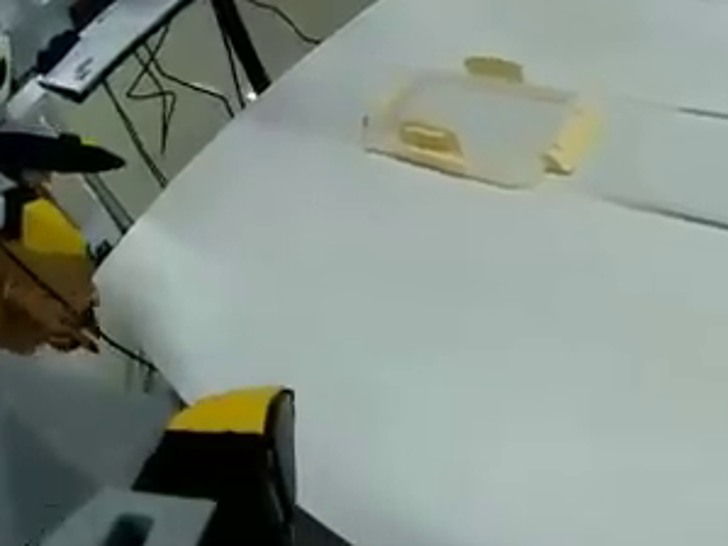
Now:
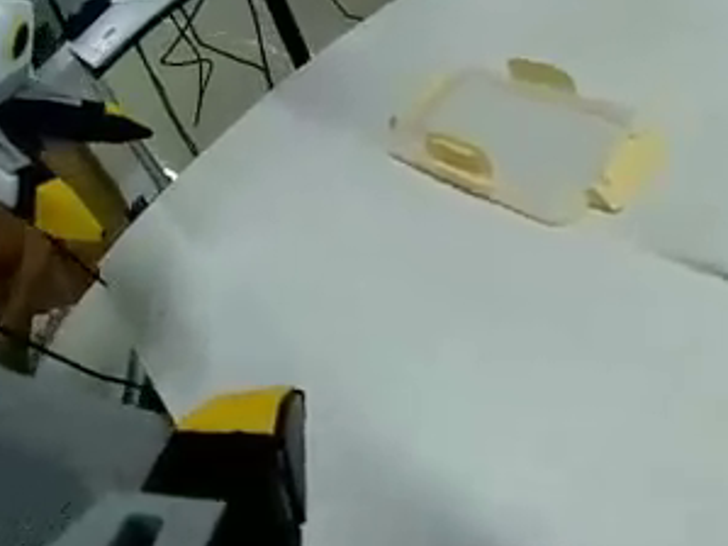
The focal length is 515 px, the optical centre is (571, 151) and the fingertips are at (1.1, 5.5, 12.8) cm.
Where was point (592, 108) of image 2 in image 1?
[542, 95]
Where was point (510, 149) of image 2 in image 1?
[473, 133]
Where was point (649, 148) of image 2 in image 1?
[594, 121]
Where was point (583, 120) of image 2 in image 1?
[534, 106]
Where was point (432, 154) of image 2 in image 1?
[406, 142]
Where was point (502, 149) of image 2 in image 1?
[467, 132]
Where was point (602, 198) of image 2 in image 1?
[556, 162]
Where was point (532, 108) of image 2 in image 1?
[489, 99]
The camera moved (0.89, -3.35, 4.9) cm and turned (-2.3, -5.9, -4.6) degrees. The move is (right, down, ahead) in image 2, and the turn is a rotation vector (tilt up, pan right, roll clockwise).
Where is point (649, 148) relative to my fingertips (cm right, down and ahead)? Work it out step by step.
In image 1: (594, 121)
Lens distortion: small
With the camera's turn undone = (594, 121) rotated by (2.3, 5.9, 4.6) degrees = (651, 104)
Shift in y = 104 − 148 = -44 px
Pixels from centre = 104 − 151 = -47 px
Depth = (focal length × move down − pixels from centre × move ahead) ÷ shift = (515 × (-3.35) − (-47) × 4.9) ÷ (-44) = (-1725.25 − (-230.3)) ÷ (-44) = -1494.95 ÷ (-44) = 34.0 cm
Right of the camera = (x − centre x) × depth ÷ focal length = (649 − 571) × 34.0 ÷ 515 = 5.1 cm
Down from the camera = (y − centre y) × depth ÷ focal length = (148 − 151) × 34.0 ÷ 515 = -0.2 cm
Offset = (right, down, depth) − fingertips = (5.1, -0.2, 34.0) − (1.1, 5.5, 12.8) = (4.0, -5.7, 21.2) cm
Would the fingertips close on that exact spot? no
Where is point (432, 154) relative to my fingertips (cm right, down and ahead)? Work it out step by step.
In image 1: (406, 142)
Lens distortion: small
With the camera's turn undone = (406, 142) rotated by (2.3, 5.9, 4.6) degrees = (465, 111)
Shift in y = 111 − 154 = -43 px
Pixels from centre = 111 − 151 = -40 px
Depth = (focal length × move down − pixels from centre × move ahead) ÷ shift = (515 × (-3.35) − (-40) × 4.9) ÷ (-43) = (-1725.25 − (-196)) ÷ (-43) = -1529.25 ÷ (-43) = 35.6 cm
Right of the camera ≈ -9.9 cm
Down from the camera ≈ 0.3 cm
Offset = (right, down, depth) − fingertips = (-9.9, 0.3, 35.6) − (1.1, 5.5, 12.8) = (-11.0, -5.2, 22.8) cm
Would the fingertips close on that exact spot? no
